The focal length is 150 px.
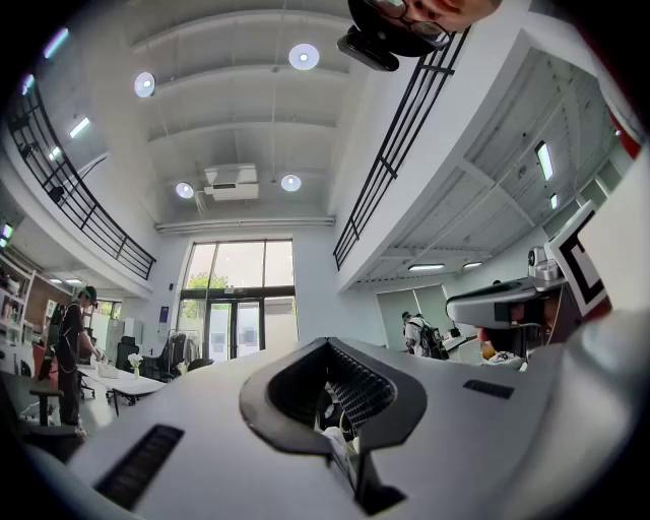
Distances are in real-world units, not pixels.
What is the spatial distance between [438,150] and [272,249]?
4.747 m

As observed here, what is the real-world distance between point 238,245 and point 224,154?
2832 mm

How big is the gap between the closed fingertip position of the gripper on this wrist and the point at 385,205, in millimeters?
2459

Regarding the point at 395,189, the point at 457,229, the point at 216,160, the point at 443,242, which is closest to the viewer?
the point at 395,189

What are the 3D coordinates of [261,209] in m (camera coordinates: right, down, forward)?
(-2.202, -1.837, 4.904)

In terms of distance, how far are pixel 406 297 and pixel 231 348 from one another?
18.360ft

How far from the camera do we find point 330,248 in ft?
16.694

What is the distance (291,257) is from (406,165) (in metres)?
3.993

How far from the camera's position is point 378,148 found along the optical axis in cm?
227.4

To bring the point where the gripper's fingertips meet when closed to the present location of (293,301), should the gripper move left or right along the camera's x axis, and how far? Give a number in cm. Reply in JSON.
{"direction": "left", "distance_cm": 93.9}

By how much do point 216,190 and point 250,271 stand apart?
257.3 cm

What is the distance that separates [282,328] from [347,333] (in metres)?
1.772

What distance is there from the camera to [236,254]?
14.805 feet

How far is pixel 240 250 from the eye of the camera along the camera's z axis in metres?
4.601

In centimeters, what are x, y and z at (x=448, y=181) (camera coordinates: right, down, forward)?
(159.0, -106.0, 153.3)

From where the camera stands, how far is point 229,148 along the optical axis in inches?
129.86

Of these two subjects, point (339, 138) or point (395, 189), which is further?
point (339, 138)

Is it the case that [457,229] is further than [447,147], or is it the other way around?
[457,229]

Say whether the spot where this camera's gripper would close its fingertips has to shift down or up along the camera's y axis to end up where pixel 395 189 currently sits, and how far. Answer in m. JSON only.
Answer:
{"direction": "up", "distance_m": 1.088}

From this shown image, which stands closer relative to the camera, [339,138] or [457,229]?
[457,229]

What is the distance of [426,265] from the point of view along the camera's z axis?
3.212 metres

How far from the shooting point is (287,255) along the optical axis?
4.865 m

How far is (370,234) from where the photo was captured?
8.713 feet

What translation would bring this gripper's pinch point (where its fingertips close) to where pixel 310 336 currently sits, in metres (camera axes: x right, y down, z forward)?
(-0.403, 1.868, 3.640)

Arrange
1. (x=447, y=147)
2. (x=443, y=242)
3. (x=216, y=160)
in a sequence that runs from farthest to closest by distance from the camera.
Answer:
(x=216, y=160) > (x=443, y=242) > (x=447, y=147)

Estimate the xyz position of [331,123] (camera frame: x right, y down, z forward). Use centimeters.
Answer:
(16.6, -380.3, 332.0)

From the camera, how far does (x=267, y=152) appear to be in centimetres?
368.0
